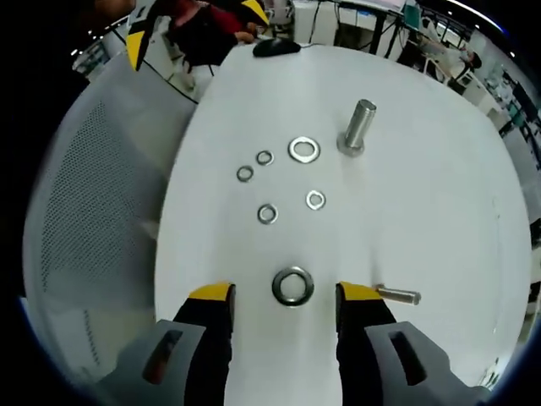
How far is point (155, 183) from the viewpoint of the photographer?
18.4 centimetres

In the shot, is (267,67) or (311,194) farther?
(267,67)

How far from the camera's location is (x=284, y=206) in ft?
0.54

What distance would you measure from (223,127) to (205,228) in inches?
5.13

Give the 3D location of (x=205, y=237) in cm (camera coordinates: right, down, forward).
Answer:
(-6.6, 2.8, 15.8)

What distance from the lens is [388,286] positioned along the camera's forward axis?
132 millimetres

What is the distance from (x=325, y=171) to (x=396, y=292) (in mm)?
131

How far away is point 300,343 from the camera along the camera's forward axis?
0.396 feet

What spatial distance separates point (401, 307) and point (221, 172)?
0.760 ft

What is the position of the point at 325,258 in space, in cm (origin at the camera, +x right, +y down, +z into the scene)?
(4.2, 4.4, 14.6)

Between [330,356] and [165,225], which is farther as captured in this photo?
[165,225]

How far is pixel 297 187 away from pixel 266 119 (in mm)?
102

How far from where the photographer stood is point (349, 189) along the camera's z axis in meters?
0.17

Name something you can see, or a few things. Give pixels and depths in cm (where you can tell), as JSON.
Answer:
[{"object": "large upright bolt", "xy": [355, 126], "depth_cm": 15.0}, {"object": "thin small bolt", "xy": [398, 294], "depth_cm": 9.8}, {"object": "mesh chair", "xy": [93, 211]}]

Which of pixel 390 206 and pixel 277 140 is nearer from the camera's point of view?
pixel 390 206

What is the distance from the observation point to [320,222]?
0.518ft

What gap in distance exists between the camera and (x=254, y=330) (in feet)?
0.42

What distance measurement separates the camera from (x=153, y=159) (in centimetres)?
18.4
